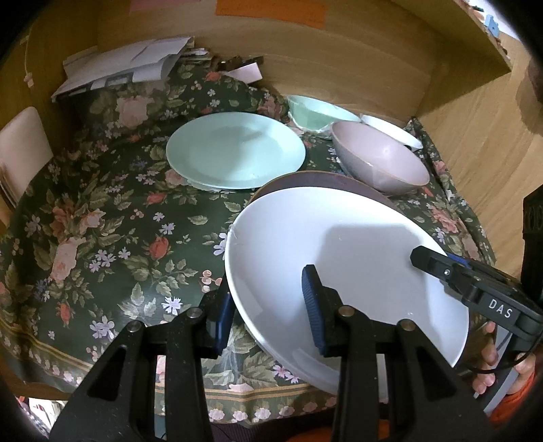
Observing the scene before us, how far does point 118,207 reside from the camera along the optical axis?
7.03 inches

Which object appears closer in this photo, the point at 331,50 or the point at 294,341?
the point at 294,341

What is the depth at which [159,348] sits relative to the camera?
64 mm

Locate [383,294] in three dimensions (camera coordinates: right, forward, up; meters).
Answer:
(0.084, 0.133, -0.057)

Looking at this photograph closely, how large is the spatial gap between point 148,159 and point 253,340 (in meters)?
0.248

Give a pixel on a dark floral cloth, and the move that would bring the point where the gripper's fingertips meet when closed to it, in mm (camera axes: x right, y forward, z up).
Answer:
(102, 218), offset (-178, 35, 36)

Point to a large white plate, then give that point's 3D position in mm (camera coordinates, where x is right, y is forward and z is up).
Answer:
[346, 258], at (59, 153, -31)

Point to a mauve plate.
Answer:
[316, 180]

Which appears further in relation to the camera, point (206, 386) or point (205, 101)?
point (205, 101)

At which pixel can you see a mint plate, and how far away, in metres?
(234, 150), 0.270 metres

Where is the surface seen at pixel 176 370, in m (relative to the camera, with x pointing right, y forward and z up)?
(-0.029, 0.046, -0.046)

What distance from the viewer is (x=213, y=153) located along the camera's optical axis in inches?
10.23

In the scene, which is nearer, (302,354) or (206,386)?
(302,354)

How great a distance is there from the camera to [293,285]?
0.125 metres

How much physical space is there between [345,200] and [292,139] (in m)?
0.149

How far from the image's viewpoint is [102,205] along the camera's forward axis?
17.5cm

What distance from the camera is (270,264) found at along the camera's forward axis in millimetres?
128

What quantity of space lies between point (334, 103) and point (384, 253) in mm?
385

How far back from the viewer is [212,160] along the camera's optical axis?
250 mm

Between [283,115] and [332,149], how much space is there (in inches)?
4.84

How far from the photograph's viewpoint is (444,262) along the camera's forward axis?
117 millimetres
